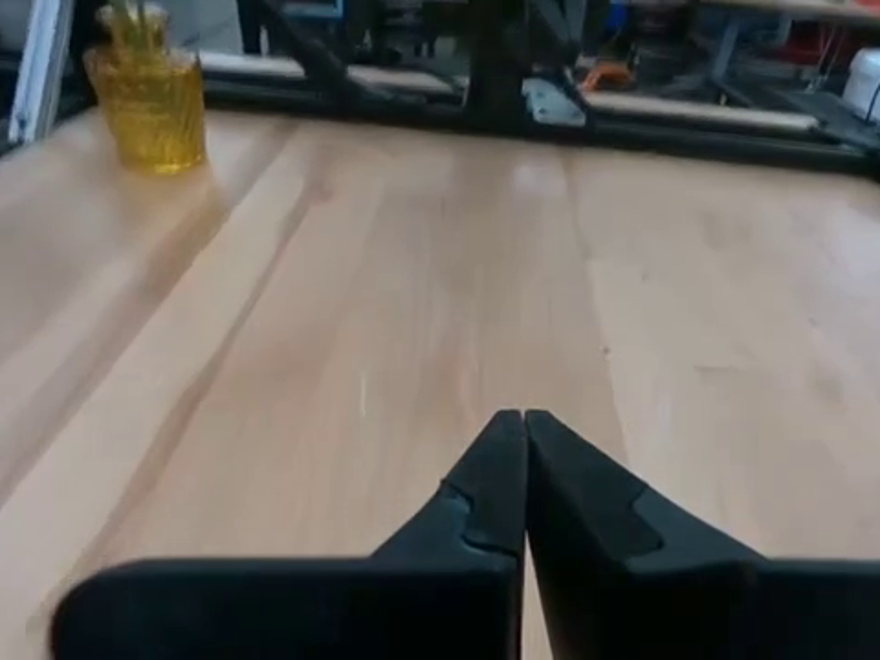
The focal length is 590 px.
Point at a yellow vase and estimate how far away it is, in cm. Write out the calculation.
Location: (145, 74)
Endpoints: (99, 105), (200, 69)
Size in the image = √((200 − 99)² + (105 − 69)²) = 107 px
Physical size ≈ 7.3 cm
Depth = focal length × physical size / size in the image = 590 × 7.3 / 107 = 40.3 cm
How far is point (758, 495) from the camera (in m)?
0.24
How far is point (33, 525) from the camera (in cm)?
20.5
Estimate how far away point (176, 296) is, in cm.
31.7
